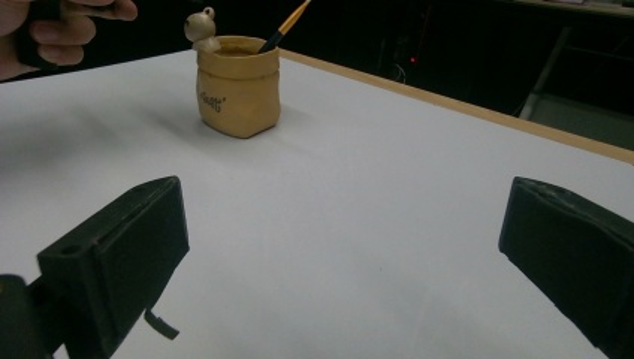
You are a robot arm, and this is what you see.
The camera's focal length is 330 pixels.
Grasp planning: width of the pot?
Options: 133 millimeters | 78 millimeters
78 millimeters
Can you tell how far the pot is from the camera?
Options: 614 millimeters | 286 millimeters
286 millimeters
